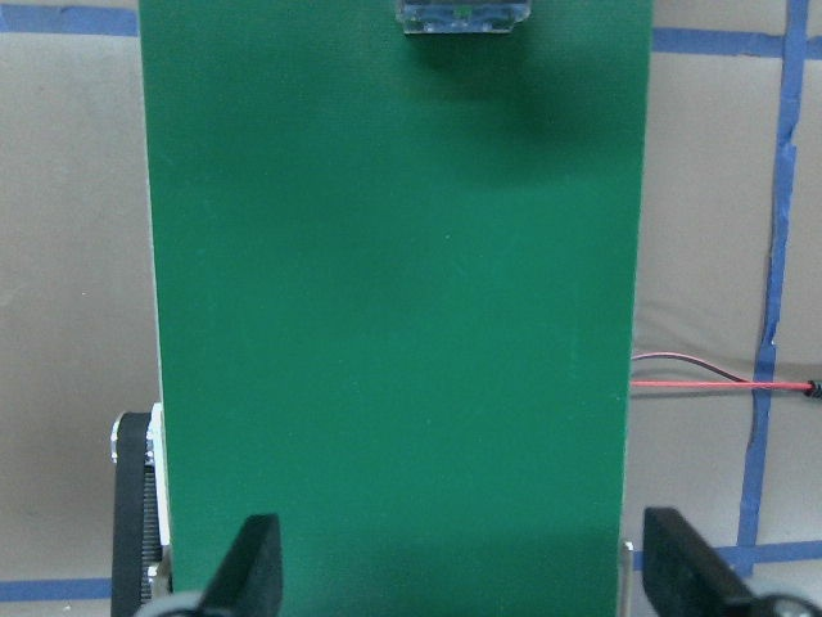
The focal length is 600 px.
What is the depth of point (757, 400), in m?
0.280
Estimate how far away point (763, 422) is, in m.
0.281
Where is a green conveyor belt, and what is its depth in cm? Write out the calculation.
Pixel: (394, 215)
Edge pixels: (159, 308), (631, 308)
Apparent size = 631 - 159 = 472 px
Physical size ~ 14.5 cm
Depth = focal length * physical size / apparent size = 600 * 14.5 / 472 = 18.4 cm
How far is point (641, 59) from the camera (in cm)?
17.8
